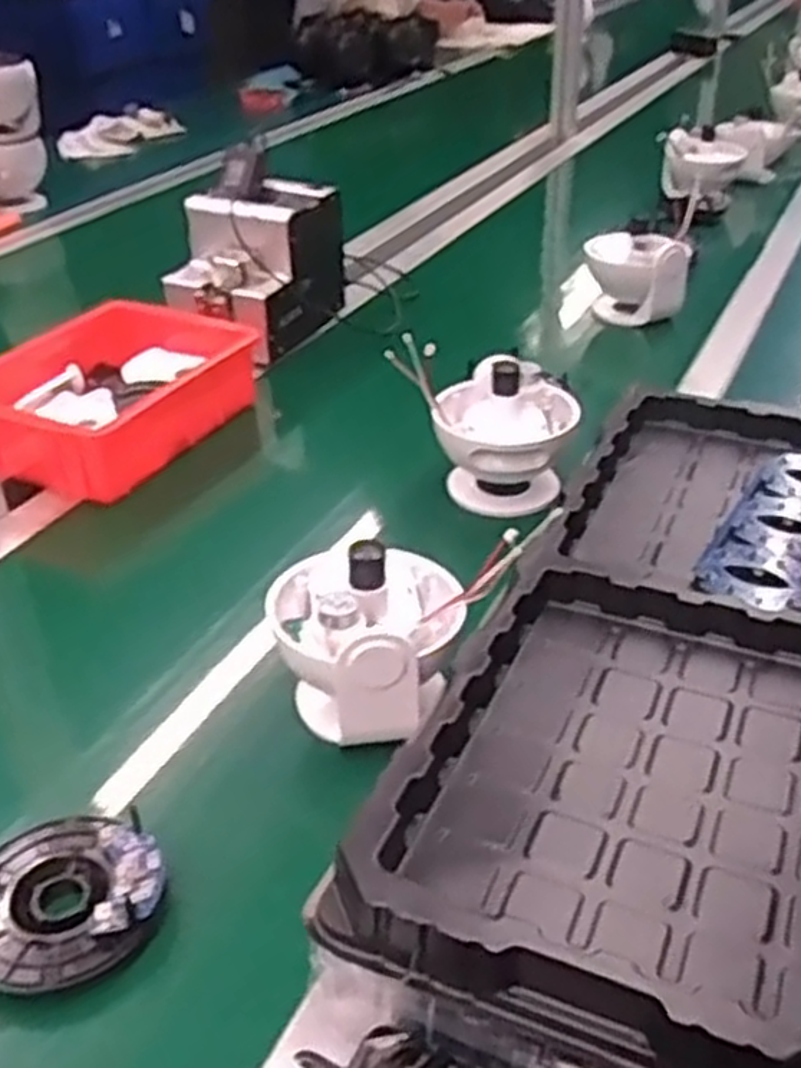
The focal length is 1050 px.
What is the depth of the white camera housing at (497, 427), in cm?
86.9
